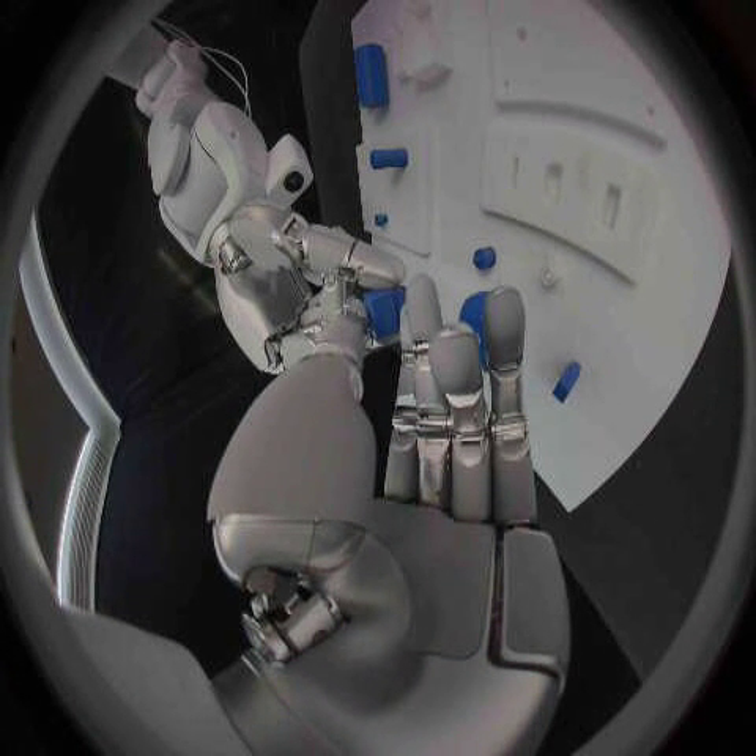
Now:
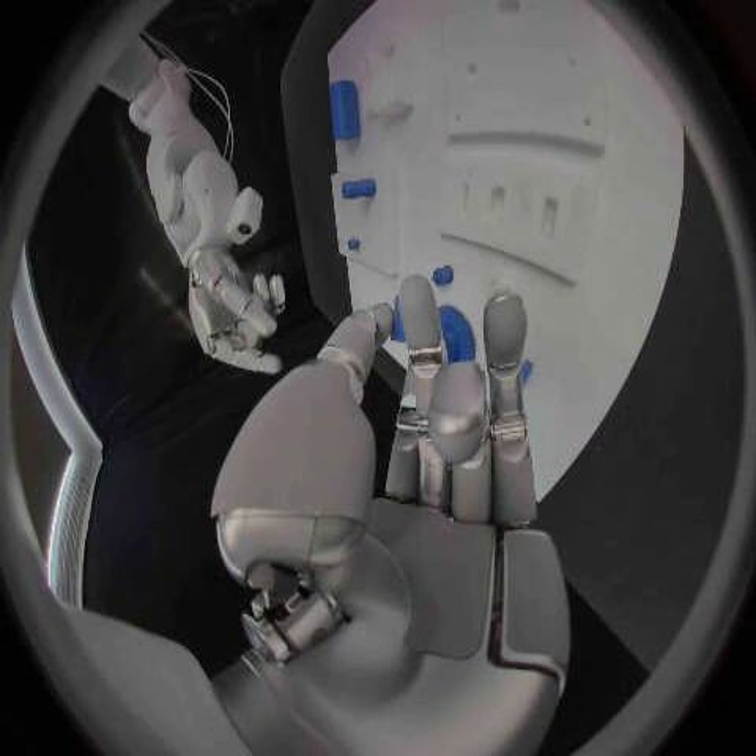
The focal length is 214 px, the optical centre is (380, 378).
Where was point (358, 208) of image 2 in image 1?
[386, 180]
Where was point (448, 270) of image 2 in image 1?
[490, 252]
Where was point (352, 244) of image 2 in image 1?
[379, 220]
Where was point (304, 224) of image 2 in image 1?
[326, 200]
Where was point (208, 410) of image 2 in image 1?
[227, 388]
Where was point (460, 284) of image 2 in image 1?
[505, 269]
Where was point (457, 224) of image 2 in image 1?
[504, 202]
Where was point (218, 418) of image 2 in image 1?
[236, 396]
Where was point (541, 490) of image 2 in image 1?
[571, 500]
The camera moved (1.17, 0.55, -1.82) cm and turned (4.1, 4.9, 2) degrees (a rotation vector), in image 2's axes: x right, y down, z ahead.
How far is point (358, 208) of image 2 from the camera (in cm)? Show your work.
Match in image 1: (386, 180)
Lens distortion: too large to triangulate
Depth ≈ 24.0 cm
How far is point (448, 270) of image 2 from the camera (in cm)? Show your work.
Match in image 1: (490, 252)
Lens distortion: too large to triangulate
Depth ≈ 17.4 cm
